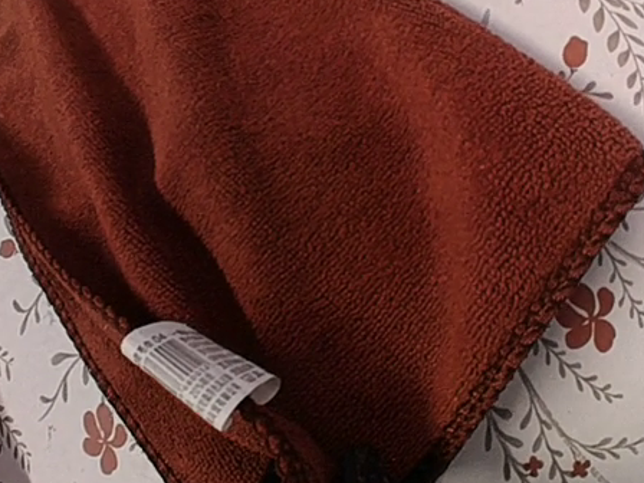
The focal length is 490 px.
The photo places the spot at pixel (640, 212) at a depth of 9.1cm.
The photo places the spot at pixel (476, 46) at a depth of 10.5cm.
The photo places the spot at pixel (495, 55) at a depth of 10.3cm.
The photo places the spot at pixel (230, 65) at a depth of 12.8cm.
